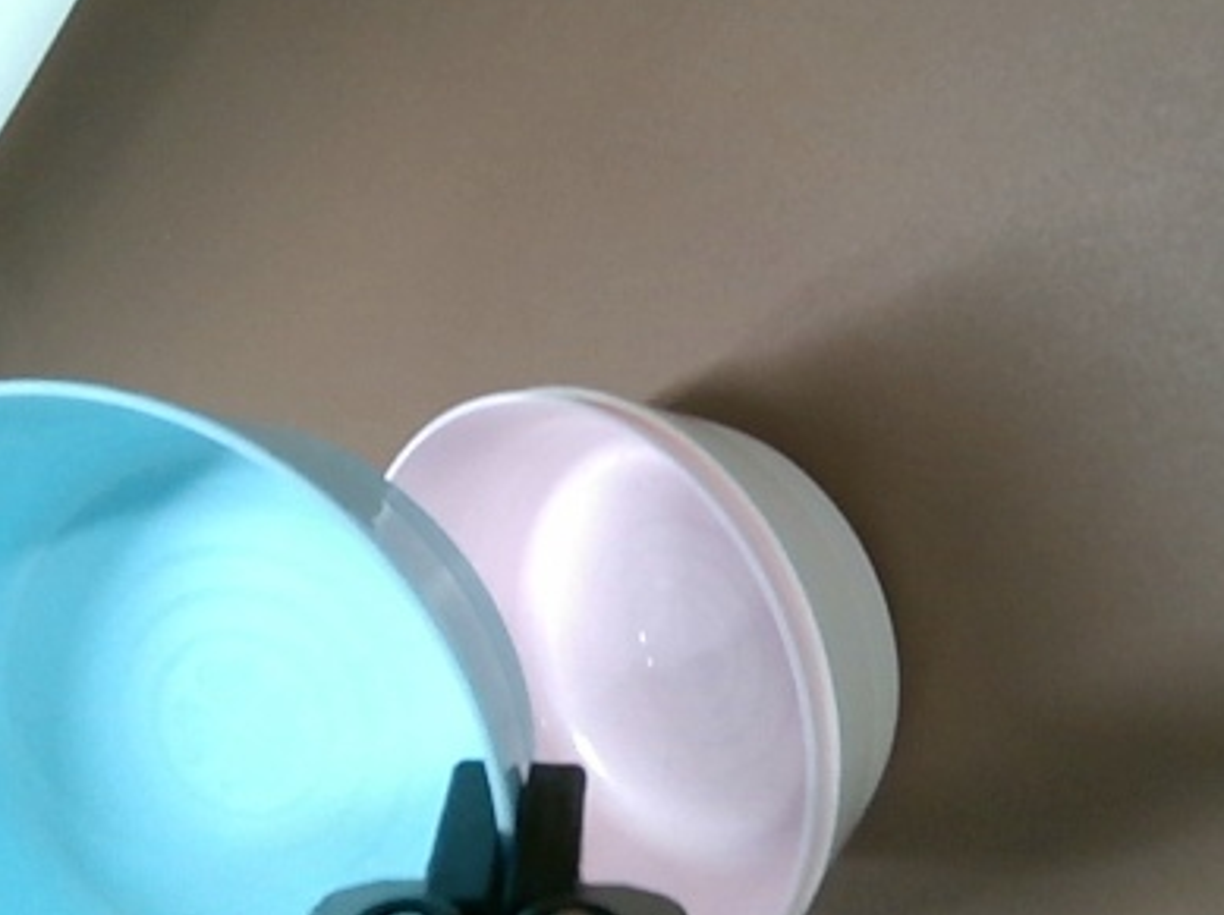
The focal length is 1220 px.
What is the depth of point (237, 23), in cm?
38.6
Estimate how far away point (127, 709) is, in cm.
19.6
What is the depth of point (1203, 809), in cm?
21.4
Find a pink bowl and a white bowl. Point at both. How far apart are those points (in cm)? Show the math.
Pink bowl: at (678, 643), depth: about 27.7 cm
White bowl: at (847, 583), depth: about 23.0 cm
Difference in the image plane: about 3.6 cm
Depth difference = 27.7 - 23.0 = 4.7 cm
Distance = sqrt(difference in the image plane^2 + depth difference^2) = sqrt(3.6^2 + 4.7^2) = 5.9 cm
